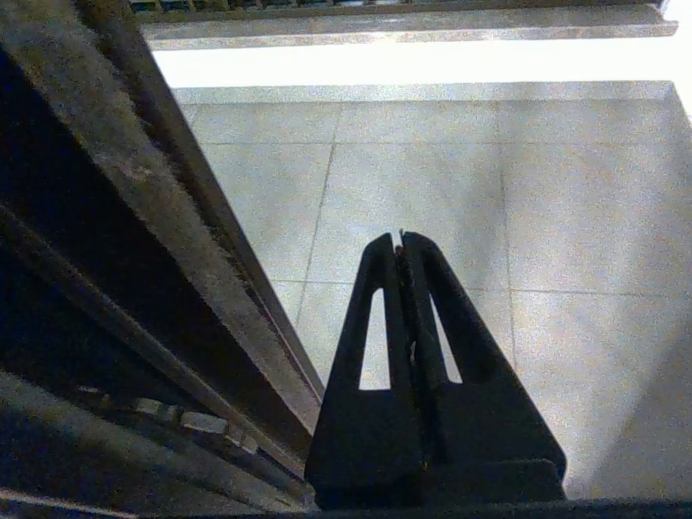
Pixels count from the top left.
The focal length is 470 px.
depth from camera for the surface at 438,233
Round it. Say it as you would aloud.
five feet
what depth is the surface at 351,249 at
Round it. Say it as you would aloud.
five feet
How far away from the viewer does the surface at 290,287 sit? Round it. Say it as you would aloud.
five feet
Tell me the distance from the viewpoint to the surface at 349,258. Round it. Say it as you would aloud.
five feet
